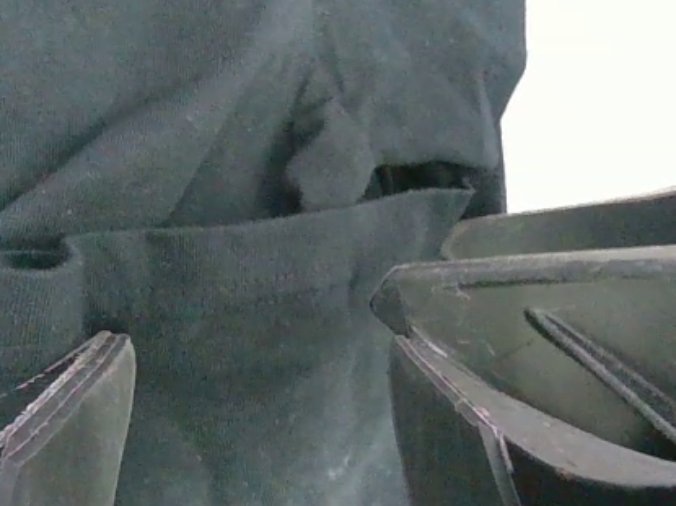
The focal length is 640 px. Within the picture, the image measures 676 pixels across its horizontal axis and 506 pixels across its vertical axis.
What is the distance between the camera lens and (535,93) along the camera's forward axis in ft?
0.925

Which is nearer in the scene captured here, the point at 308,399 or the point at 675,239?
the point at 308,399

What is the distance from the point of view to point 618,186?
1.112 ft

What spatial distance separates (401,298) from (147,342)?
0.061 m

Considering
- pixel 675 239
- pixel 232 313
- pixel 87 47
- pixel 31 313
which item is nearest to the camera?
pixel 31 313

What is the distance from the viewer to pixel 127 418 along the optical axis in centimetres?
13.9

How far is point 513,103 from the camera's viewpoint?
0.270 meters

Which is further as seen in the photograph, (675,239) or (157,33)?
(675,239)

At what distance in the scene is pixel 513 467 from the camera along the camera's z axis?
0.259 ft

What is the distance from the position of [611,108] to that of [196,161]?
0.252m

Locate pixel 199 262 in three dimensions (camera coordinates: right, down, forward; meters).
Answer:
(-0.033, 0.002, 0.150)

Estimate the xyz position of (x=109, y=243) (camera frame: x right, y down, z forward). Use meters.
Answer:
(-0.050, -0.002, 0.136)

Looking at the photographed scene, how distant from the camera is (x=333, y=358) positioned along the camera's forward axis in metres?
0.183

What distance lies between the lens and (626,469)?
75mm

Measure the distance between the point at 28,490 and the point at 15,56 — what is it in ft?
0.299

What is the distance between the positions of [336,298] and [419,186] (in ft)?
0.177

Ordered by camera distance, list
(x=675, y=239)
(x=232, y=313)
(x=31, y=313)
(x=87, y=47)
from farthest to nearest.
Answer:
(x=675, y=239)
(x=232, y=313)
(x=87, y=47)
(x=31, y=313)

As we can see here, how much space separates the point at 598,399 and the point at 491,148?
11.0 cm

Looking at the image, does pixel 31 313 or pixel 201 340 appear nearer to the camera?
pixel 31 313

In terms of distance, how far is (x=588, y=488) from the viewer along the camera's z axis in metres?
0.062

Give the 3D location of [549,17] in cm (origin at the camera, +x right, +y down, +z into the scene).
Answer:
(9.1, -10.2, 28.8)

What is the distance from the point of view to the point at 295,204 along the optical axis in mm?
176

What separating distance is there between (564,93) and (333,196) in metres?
0.169
